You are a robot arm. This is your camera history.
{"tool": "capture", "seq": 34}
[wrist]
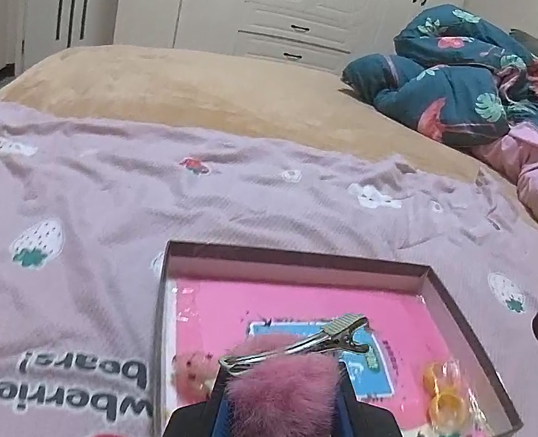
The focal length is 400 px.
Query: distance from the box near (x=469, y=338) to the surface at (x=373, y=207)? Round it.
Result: Around 28 cm.
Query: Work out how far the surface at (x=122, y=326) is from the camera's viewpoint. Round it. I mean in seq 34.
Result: Around 31 cm.
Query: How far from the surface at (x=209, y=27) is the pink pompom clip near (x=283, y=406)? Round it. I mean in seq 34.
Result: Around 266 cm.
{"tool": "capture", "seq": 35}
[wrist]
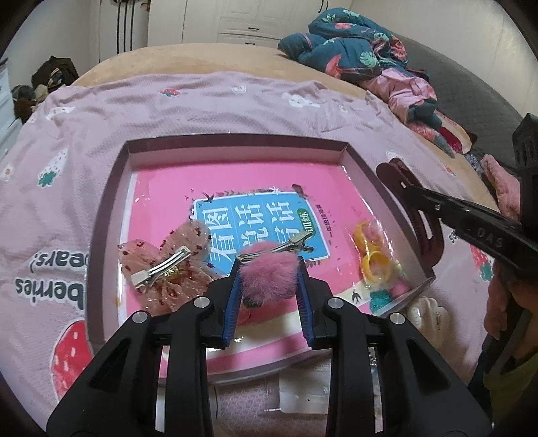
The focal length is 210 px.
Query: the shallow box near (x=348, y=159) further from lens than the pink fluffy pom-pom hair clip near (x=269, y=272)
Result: Yes.
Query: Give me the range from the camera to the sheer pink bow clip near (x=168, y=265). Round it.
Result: Around 12 cm.
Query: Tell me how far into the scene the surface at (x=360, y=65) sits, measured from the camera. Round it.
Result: Around 77 cm.
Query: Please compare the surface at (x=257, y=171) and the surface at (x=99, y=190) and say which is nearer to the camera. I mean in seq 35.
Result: The surface at (x=99, y=190).
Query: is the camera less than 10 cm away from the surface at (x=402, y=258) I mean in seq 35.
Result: No.
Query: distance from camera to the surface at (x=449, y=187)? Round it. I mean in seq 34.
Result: Around 77 cm.
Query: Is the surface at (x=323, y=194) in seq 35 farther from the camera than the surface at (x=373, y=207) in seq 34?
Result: No.
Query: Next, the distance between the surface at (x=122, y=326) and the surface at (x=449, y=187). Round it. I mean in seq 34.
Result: Around 70 cm.
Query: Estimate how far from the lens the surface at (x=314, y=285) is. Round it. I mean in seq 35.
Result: Around 9 cm.
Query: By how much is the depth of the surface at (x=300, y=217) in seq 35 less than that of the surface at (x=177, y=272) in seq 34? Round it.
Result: 17 cm.
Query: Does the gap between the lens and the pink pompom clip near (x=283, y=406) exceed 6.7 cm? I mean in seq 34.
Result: Yes.
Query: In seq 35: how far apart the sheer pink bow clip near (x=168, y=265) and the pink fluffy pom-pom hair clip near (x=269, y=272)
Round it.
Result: Around 7 cm.
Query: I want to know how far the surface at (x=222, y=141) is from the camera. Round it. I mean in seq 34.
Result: Around 67 cm.
